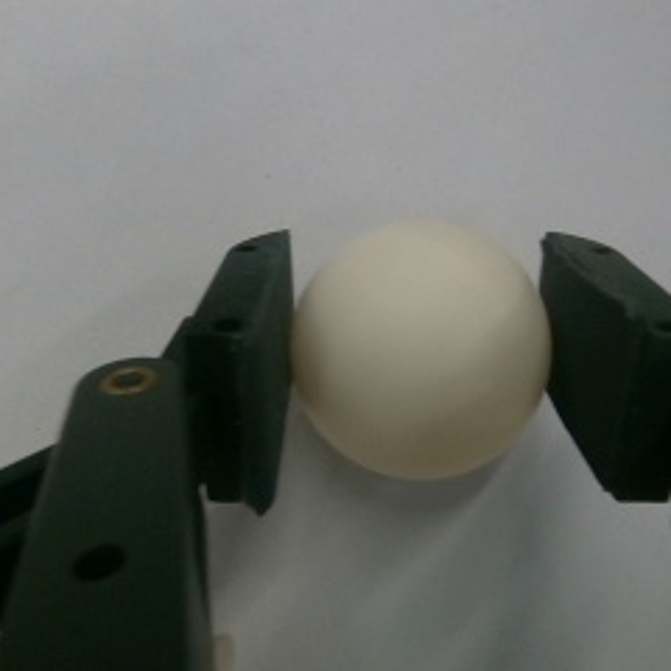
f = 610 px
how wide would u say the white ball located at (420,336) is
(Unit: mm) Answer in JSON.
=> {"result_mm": 38}
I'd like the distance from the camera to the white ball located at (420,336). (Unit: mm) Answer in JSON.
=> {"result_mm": 84}
